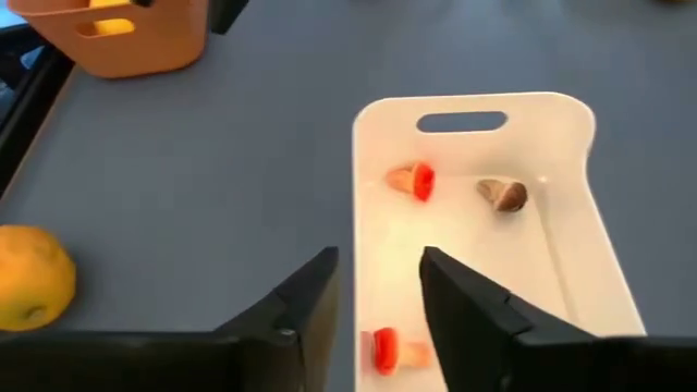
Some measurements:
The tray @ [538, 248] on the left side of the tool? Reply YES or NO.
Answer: NO.
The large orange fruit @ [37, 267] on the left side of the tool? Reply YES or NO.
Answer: YES.
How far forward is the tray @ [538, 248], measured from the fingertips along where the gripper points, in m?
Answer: 0.120
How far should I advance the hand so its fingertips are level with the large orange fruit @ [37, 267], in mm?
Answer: 89
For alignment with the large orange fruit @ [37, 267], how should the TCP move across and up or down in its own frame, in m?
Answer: left by 0.202 / down by 0.056
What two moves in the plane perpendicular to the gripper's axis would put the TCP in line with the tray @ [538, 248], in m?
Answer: right by 0.119 / down by 0.059
